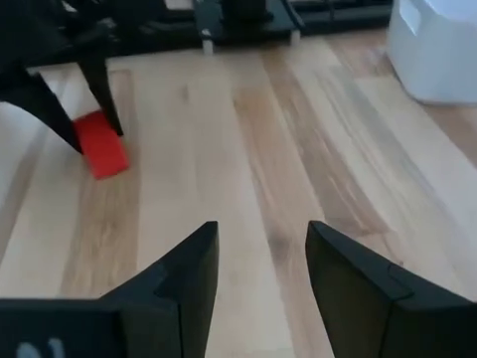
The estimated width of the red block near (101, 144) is 0.03m.
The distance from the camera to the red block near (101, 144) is 0.27m.
